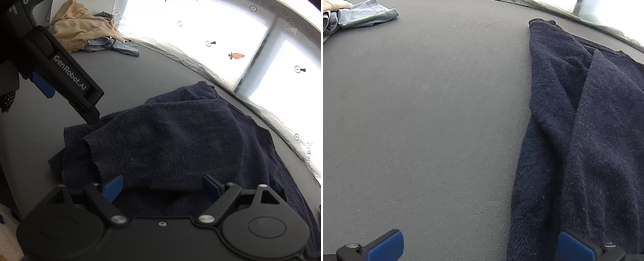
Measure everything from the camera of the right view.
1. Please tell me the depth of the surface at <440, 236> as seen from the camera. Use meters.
0.184 m
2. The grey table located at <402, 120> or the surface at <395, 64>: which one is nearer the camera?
the grey table located at <402, 120>
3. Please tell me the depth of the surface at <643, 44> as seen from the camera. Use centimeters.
53.8 cm
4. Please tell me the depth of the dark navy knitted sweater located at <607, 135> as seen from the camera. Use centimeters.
23.5 cm
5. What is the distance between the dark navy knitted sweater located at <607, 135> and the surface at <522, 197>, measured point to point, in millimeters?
126 mm
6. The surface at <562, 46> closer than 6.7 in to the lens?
no
